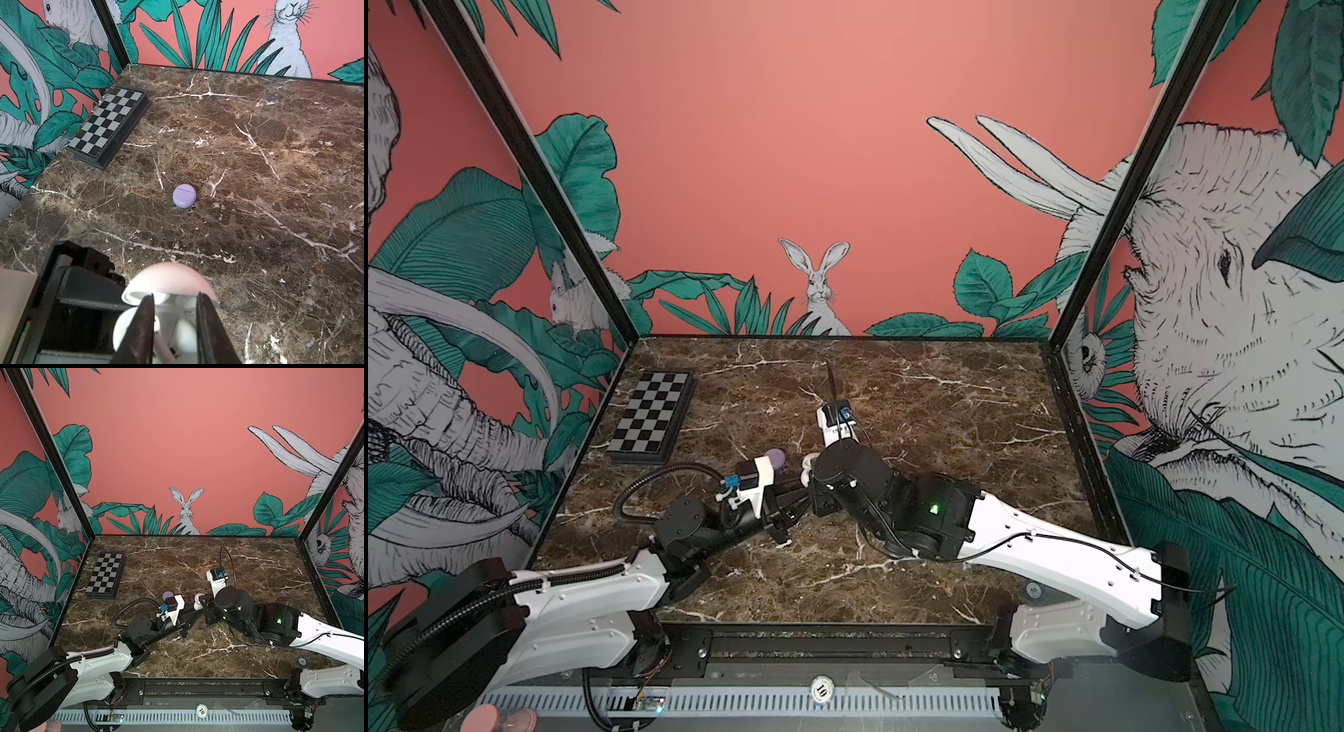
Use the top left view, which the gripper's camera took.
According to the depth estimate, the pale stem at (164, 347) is 9cm from the camera.
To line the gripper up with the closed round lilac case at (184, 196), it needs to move 3cm to the right.
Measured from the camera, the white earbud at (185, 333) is 10cm away.
